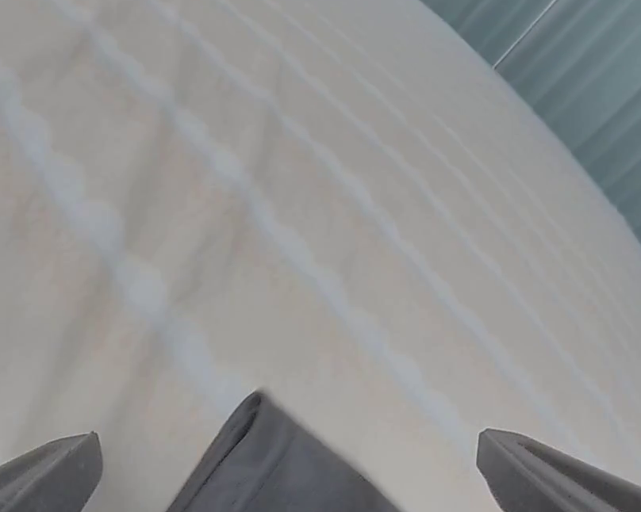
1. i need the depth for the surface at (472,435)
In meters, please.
0.205 meters
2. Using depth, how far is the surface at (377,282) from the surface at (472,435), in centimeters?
9.8 centimeters
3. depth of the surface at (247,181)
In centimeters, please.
21.0 centimeters
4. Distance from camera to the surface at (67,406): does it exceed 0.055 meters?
Yes
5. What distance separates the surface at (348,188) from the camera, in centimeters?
26.0 centimeters
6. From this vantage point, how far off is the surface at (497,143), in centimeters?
54.2 centimeters
